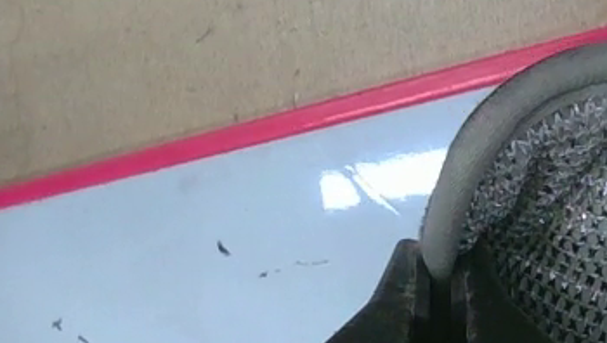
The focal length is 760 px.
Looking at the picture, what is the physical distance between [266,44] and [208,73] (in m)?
0.018

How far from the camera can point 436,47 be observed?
151 millimetres

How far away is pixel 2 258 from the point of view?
23.2 centimetres

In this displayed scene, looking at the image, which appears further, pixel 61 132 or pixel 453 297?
pixel 61 132

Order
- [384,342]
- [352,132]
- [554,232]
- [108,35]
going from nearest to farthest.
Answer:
[384,342]
[554,232]
[352,132]
[108,35]

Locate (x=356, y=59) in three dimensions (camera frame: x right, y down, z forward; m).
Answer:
(0.012, -0.024, 0.162)

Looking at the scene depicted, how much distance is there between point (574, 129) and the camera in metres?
0.124

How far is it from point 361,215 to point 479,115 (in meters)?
0.044

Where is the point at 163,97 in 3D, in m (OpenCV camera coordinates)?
(-0.033, -0.018, 0.193)

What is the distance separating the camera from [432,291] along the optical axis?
4.47 inches

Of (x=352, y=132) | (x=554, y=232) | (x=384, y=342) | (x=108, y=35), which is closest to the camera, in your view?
(x=384, y=342)

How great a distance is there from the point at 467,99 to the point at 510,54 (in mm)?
13

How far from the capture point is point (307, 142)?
170mm

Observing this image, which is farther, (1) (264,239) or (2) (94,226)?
(2) (94,226)

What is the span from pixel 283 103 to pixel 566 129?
7.0 centimetres

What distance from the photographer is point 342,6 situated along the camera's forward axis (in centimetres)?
16.3

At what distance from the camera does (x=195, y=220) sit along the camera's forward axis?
0.191m

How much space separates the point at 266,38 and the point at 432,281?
79mm

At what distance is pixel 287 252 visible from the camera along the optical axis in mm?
176

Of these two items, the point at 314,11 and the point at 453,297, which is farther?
the point at 314,11

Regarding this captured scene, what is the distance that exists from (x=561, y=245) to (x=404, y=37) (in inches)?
2.15

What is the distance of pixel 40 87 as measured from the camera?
0.713 feet

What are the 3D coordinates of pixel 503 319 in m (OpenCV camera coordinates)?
(0.026, 0.020, 0.097)
